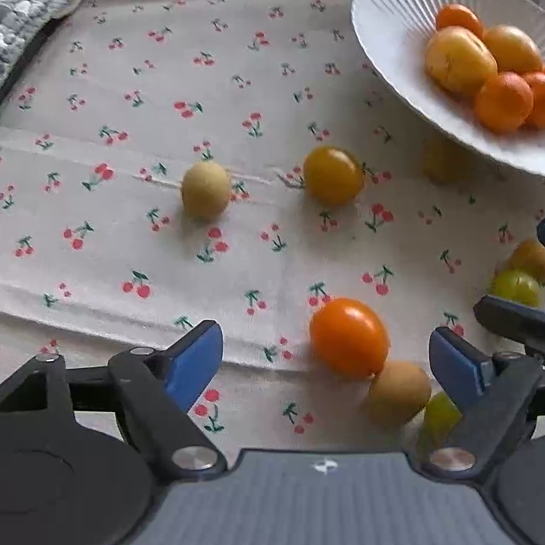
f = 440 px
### If the picture loses rows of pixels from its top, does the orange tomato at x=345, y=331 outlast the pale yellow fruit at x=460, y=63?
(A) no (B) yes
(B)

### With x set to the orange tomato at x=345, y=331's center column, would img[:, x:] contain the pale yellow fruit at x=460, y=63's center?
(A) no (B) yes
(B)

### To close the gap between the orange tomato at x=345, y=331 and the pale yellow fruit at x=460, y=63 by moving only the orange tomato at x=345, y=331, which way should the arm slide it in the image, right or left?
(A) left (B) right
(B)

